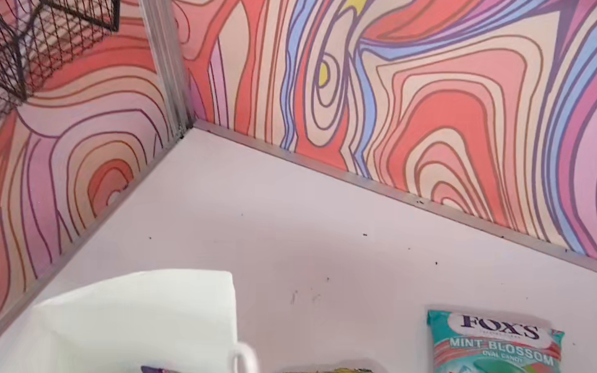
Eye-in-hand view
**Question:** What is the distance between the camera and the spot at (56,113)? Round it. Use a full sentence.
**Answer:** Looking through the camera, the spot at (56,113) is about 55 cm away.

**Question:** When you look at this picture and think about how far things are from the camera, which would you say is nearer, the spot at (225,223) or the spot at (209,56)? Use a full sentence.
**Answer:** Measured from the camera, the closer of the spot at (225,223) and the spot at (209,56) is the spot at (225,223).

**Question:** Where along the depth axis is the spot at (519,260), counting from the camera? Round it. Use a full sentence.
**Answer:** From where the picture was taken, the spot at (519,260) is about 57 cm away.

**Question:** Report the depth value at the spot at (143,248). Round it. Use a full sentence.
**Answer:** The picture puts the spot at (143,248) at a depth of 57 cm.

